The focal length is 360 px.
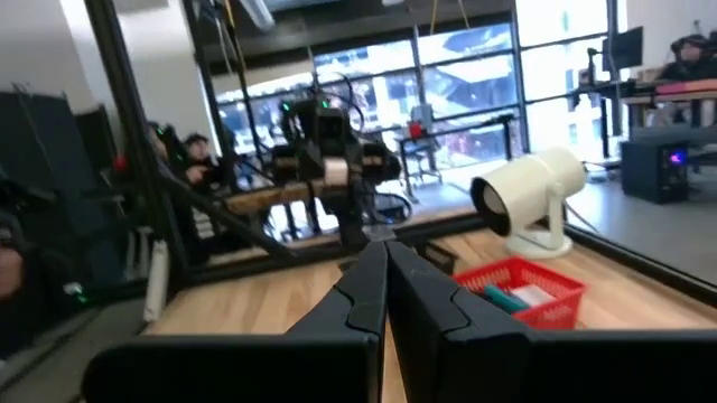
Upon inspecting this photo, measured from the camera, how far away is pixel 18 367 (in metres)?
0.546

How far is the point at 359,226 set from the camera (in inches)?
29.02

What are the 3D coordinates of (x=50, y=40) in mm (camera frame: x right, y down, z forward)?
(-2728, -1407, 3226)

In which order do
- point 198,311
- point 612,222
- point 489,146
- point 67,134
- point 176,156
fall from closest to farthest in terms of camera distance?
point 198,311, point 176,156, point 612,222, point 67,134, point 489,146

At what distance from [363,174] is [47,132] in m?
3.194

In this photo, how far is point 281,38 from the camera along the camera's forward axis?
152.66 inches

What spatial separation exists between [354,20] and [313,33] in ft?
1.527

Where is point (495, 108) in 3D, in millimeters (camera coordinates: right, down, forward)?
(1621, -1051, 4228)

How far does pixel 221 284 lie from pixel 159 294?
0.112 metres

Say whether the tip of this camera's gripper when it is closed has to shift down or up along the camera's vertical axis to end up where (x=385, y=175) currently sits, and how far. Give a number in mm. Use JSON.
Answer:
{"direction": "up", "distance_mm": 58}

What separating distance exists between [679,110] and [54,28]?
555.8 cm

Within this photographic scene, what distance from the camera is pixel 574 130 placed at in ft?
13.878

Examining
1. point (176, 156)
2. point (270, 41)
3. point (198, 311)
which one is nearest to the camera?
point (198, 311)

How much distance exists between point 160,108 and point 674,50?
4.563 metres

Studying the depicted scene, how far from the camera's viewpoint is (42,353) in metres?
0.578

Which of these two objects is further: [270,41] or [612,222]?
[270,41]

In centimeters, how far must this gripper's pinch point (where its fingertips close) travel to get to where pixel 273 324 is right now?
47.3

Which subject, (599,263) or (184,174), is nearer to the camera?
(599,263)

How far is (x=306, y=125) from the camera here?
1.979ft

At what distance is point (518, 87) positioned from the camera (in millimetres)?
4210

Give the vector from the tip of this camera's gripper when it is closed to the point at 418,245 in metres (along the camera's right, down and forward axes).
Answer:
(0.094, 0.061, 0.504)

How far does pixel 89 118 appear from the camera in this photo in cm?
326.4

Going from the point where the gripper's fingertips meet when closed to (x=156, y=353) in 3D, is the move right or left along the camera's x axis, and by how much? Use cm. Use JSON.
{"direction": "left", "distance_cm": 3.0}

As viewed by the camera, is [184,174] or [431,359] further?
[184,174]

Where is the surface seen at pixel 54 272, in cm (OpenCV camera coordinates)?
(-59.8, 14.8, 71.5)

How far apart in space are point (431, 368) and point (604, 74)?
4.185m

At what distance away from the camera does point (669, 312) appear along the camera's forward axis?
395mm
